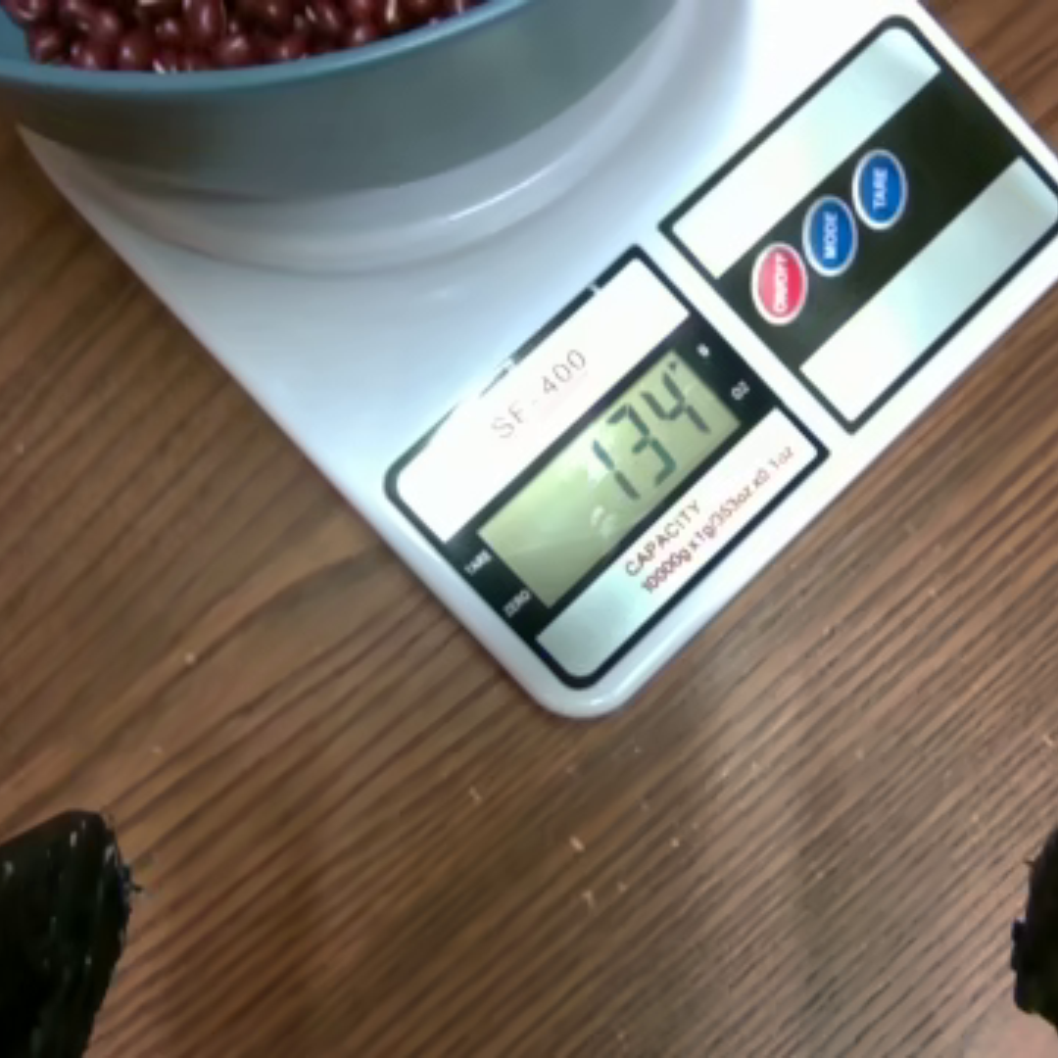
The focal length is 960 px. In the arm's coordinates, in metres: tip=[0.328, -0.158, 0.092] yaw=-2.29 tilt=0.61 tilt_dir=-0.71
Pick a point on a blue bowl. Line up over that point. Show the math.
Blue bowl: at (374, 116)
Spot straight below the gripper: (590, 775)
Offset right in the image ≈ -0.027 m
Offset up in the image ≈ 0.089 m
Image right, in the arm's axes = (cos(yaw), sin(yaw)) = (cos(-2.29), sin(-2.29)) = (-0.659, -0.752)
Image up, in the arm's axes = (-sin(yaw), cos(yaw)) = (0.752, -0.659)
Move = offset right × image right + offset up × image up = -0.027 × (-0.659, -0.752) + 0.089 × (0.752, -0.659) = (0.085, -0.038) m
Goal = tip + move = (0.328, -0.158) + (0.085, -0.038) = (0.413, -0.196) m
Distance to move = √(0.085² + (-0.038)²) = 0.093 m
Lined up already (within 0.02 m)? 0.093 ≥ 0.02, so no
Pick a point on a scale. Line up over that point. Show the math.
Scale: at (592, 348)
Spot straight below the gripper: (590, 775)
Offset right in the image ≈ 0.000 m
Offset up in the image ≈ 0.081 m
Image right, in the arm's axes = (cos(yaw), sin(yaw)) = (cos(-2.29), sin(-2.29)) = (-0.659, -0.752)
Image up, in the arm's axes = (-sin(yaw), cos(yaw)) = (0.752, -0.659)
Move = offset right × image right + offset up × image up = 0.000 × (-0.659, -0.752) + 0.081 × (0.752, -0.659) = (0.061, -0.053) m
Goal = tip + move = (0.328, -0.158) + (0.061, -0.053) = (0.389, -0.211) m
Distance to move = √(0.061² + (-0.053)²) = 0.081 m
Lined up already (within 0.02 m)? 0.081 ≥ 0.02, so no
